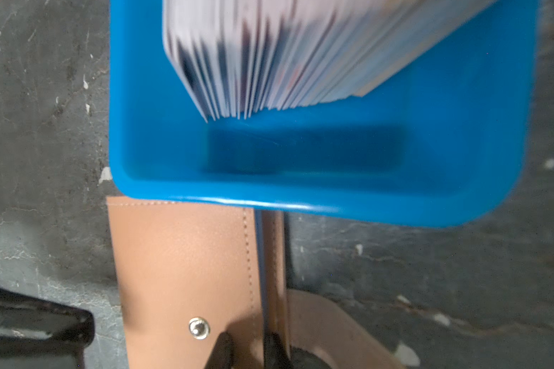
Prompt: Suppose we store range-from-camera for the credit cards at [292, 50] and the snap stud at [198, 328]. Which gets the minimum of the two ranges, the credit cards at [292, 50] or the snap stud at [198, 328]?
Response: the credit cards

Prompt: Suppose the credit cards at [292, 50] and the snap stud at [198, 328] were aligned directly in front of the lens, one behind the other. Which would be hidden, the snap stud at [198, 328] or the credit cards at [292, 50]?
Response: the snap stud

Prompt: Dragging the mouse pointer from the credit cards at [292, 50] to the snap stud at [198, 328] in this image, which way would it move, left or right?
Response: left

Prompt: Shove the credit cards at [292, 50] away from the snap stud at [198, 328]: does it go left or right in this picture?
Response: right

Prompt: With y measured upward from the image's bottom edge, which of the snap stud at [198, 328] or the credit cards at [292, 50] comes first when sorting by y descending?
Response: the credit cards

